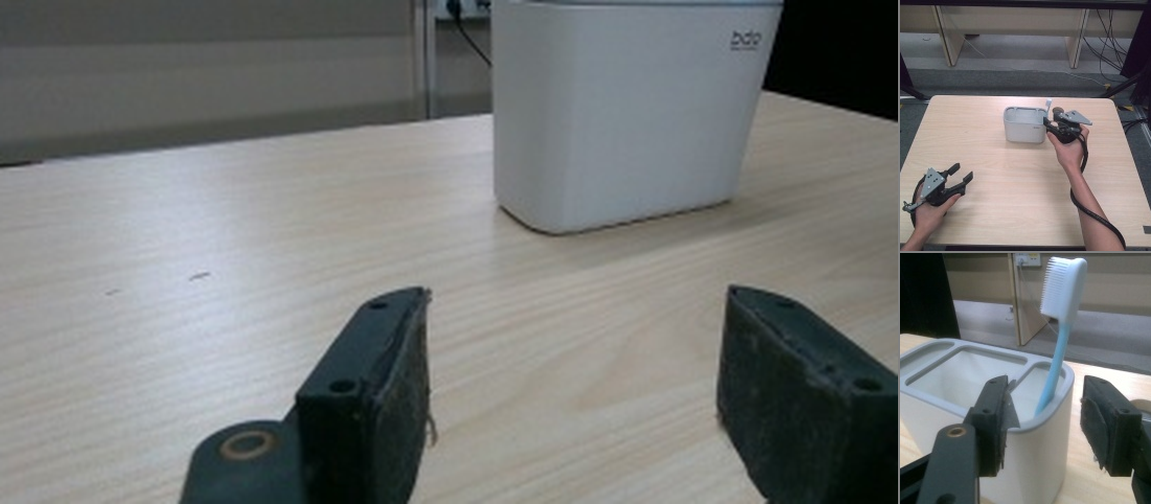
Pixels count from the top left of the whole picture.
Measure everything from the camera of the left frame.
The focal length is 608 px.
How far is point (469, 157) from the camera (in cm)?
42.6
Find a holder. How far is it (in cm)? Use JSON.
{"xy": [625, 107], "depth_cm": 29.0}
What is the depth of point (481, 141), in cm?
46.4
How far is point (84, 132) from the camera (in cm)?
132.3
